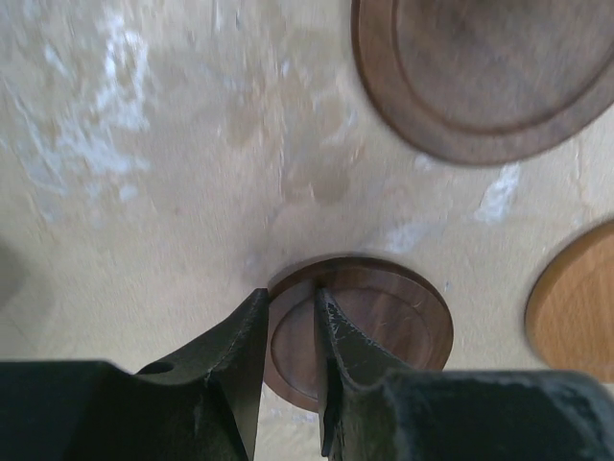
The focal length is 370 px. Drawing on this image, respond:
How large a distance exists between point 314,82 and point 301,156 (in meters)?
0.025

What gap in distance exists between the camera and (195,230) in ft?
0.473

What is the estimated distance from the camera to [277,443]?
0.678 ft

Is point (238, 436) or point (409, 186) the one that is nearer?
point (238, 436)

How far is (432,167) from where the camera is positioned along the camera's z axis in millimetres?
132

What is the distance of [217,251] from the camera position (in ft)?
0.487

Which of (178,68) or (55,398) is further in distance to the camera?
(178,68)

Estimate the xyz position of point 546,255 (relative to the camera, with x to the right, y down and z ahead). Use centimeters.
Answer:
(9.4, 0.9, 14.9)

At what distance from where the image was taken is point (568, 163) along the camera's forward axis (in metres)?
0.131

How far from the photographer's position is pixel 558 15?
0.346 ft

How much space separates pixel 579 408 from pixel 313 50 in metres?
0.112

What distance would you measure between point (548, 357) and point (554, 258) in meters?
0.050

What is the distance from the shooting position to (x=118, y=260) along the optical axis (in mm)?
151

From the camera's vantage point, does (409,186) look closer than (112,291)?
Yes

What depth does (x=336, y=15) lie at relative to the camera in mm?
110

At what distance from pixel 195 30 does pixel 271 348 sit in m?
0.124

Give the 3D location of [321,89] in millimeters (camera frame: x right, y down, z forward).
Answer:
(3, -46, 120)

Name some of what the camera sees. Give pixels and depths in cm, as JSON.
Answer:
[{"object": "dark brown coaster", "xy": [384, 327], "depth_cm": 15.8}]
